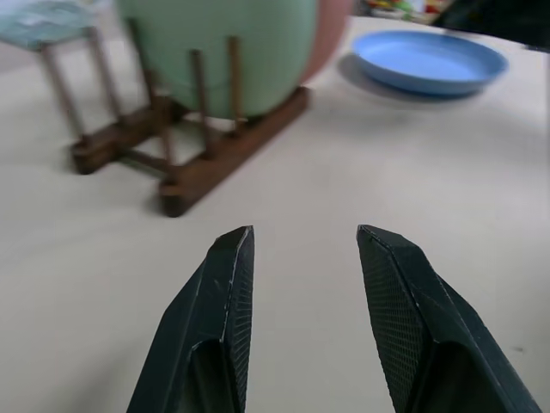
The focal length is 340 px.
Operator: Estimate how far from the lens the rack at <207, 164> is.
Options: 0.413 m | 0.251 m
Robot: 0.251 m
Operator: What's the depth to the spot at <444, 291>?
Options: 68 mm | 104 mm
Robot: 68 mm
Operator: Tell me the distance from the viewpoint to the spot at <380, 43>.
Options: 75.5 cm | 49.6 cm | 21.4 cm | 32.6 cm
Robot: 49.6 cm
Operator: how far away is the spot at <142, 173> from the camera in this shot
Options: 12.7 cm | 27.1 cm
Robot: 27.1 cm
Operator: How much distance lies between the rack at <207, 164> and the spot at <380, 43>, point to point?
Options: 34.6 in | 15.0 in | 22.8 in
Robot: 15.0 in
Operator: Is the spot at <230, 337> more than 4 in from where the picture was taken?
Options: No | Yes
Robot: No
